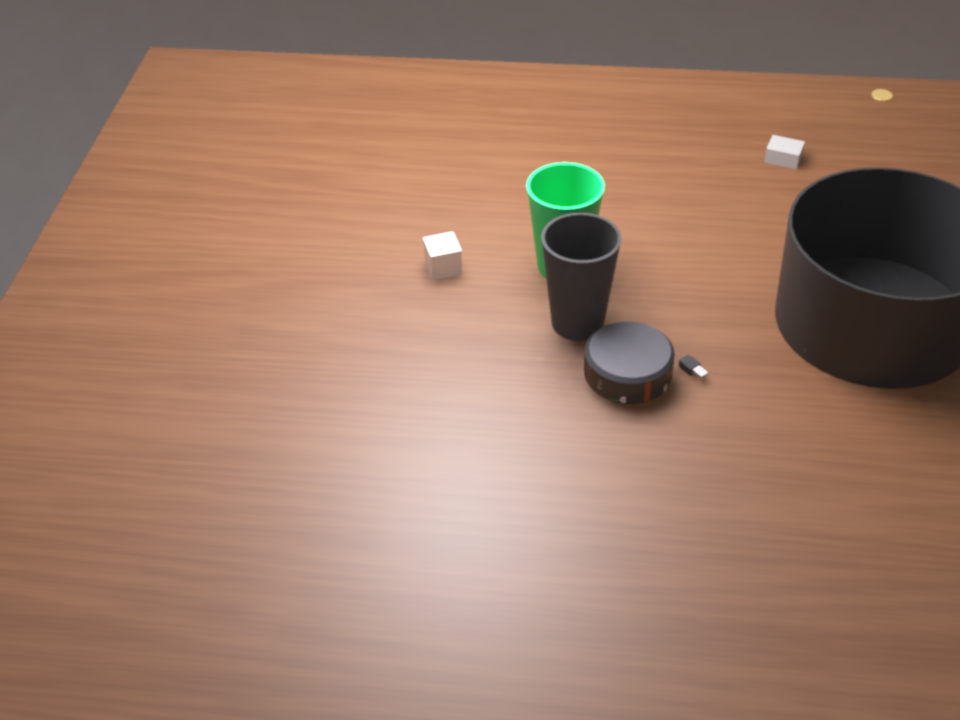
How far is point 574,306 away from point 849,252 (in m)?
0.32

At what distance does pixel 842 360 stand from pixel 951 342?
98 mm

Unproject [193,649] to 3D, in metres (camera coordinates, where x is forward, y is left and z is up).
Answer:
(1.005, 0.228, -0.231)

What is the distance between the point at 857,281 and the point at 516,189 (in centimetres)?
39.0

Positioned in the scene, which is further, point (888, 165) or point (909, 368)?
point (888, 165)

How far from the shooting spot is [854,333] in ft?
3.80

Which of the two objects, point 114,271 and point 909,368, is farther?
point 114,271

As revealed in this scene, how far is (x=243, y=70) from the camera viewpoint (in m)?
1.63

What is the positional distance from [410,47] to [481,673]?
2697 mm

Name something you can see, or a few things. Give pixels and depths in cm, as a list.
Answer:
- block (442,256): 130.5 cm

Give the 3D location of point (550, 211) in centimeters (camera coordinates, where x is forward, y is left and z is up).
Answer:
(124.2, -7.0, 14.6)

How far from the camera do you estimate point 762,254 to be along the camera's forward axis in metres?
1.34

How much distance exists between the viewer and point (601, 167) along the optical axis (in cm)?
146.2

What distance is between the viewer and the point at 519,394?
3.938 ft

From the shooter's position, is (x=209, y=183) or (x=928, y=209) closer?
(x=928, y=209)

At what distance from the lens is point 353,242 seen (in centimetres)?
137.2

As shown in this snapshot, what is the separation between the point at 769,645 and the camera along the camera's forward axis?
3.264ft

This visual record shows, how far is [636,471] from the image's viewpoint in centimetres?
112.8
